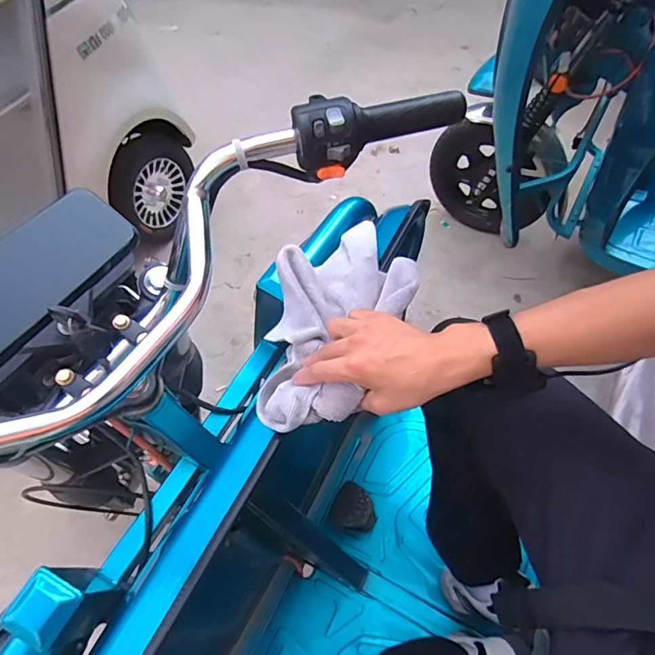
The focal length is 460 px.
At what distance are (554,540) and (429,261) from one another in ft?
4.466

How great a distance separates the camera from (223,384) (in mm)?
1527

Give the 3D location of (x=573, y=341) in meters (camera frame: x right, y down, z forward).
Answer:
(0.200, 0.011, 0.374)

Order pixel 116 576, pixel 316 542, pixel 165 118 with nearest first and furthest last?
pixel 116 576
pixel 316 542
pixel 165 118

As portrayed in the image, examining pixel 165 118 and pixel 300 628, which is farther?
pixel 165 118

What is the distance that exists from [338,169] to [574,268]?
157.6 cm

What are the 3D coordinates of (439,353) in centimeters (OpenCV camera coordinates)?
(9.9, 2.3, 40.5)

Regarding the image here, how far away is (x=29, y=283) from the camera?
0.507m

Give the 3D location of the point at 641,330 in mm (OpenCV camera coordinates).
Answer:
(245, 2, 359)

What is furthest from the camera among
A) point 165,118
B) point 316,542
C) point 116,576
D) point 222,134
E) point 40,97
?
point 222,134

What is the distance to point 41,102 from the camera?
1326mm

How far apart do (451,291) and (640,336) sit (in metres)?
1.337

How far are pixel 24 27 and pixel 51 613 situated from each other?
143.8cm

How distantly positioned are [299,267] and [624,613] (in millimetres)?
444

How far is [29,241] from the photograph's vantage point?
50.8 cm

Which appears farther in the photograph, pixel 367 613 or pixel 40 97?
pixel 40 97

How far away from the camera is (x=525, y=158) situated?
4.810ft

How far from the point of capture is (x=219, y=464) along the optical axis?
2.069 ft

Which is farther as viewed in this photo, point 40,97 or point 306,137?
point 40,97

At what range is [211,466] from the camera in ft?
2.047

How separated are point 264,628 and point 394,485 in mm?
373

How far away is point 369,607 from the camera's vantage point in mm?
883

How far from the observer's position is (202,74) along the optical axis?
2.070 m
